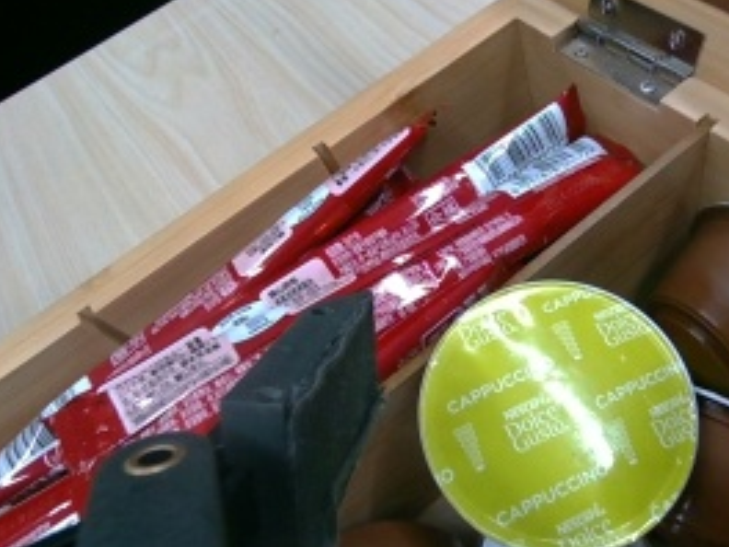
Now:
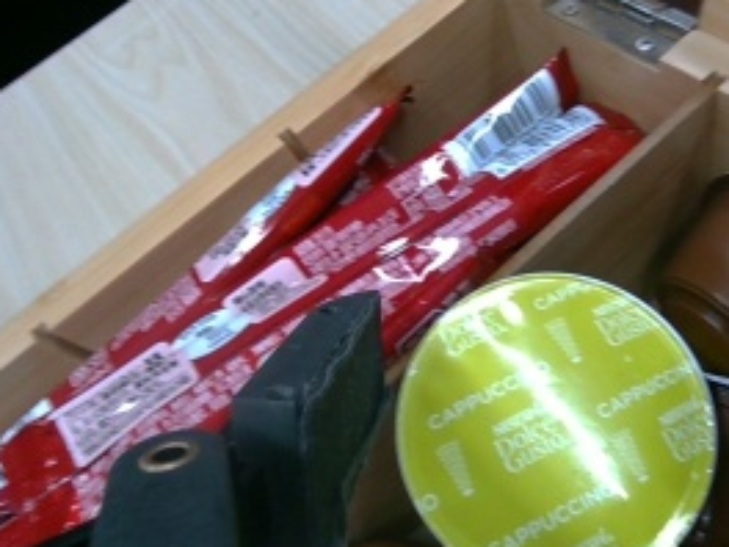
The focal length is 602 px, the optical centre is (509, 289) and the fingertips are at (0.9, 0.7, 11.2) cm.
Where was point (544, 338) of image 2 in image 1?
[550, 338]
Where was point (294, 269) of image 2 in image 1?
[324, 268]
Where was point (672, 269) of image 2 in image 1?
[662, 288]
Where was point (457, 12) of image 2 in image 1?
[479, 47]
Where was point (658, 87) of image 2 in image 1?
[657, 125]
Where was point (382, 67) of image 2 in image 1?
[409, 92]
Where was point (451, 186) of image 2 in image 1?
[468, 202]
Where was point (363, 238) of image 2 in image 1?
[387, 245]
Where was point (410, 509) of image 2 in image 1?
[426, 486]
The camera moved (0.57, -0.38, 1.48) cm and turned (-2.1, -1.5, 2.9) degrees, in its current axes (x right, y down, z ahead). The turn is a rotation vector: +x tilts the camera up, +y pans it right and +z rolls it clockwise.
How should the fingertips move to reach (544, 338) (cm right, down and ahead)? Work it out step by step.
Match in image 1: (550, 338)
Lens distortion: small
Without the rotation = (550, 338) rotated by (2.1, 1.5, -2.9) degrees = (568, 313)
Shift in y = 313 − 338 = -25 px
Pixels from centre = 313 − 289 = 24 px
Depth = (focal length × move down − pixels from centre × move ahead) ÷ shift = (602 × (-0.38) − 24 × 1.48) ÷ (-25) = (-228.76 − 35.52) ÷ (-25) = -264.28 ÷ (-25) = 10.6 cm
Right of the camera = (x − centre x) × depth ÷ focal length = (544 − 509) × 10.6 ÷ 602 = 0.6 cm
Down from the camera = (y − centre y) × depth ÷ focal length = (338 − 289) × 10.6 ÷ 602 = 0.9 cm
Offset = (right, down, depth) − fingertips = (0.6, 0.9, 10.6) − (0.9, 0.7, 11.2) = (-0.3, 0.2, -0.6) cm
Would closing now pinch that exact spot? yes
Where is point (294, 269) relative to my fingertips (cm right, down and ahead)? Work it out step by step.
Match in image 1: (324, 268)
Lens distortion: small
Without the rotation = (324, 268) rotated by (2.1, 1.5, -2.9) degrees = (339, 255)
Shift in x = 339 − 294 = 45 px
Pixels from centre = 339 − 509 = -170 px
Depth = (focal length × move right − pixels from centre × move ahead) ÷ shift = (602 × 0.57 − (-170) × 1.48) ÷ 45 = (343.14 − (-251.6)) ÷ 45 = 594.74 ÷ 45 = 13.2 cm
Right of the camera = (x − centre x) × depth ÷ focal length = (294 − 509) × 13.2 ÷ 602 = -4.7 cm
Down from the camera = (y − centre y) × depth ÷ focal length = (269 − 289) × 13.2 ÷ 602 = -0.4 cm
Offset = (right, down, depth) − fingertips = (-4.7, -0.4, 13.2) − (0.9, 0.7, 11.2) = (-5.6, -1.1, 2.0) cm
Would closing now pinch that exact spot? no
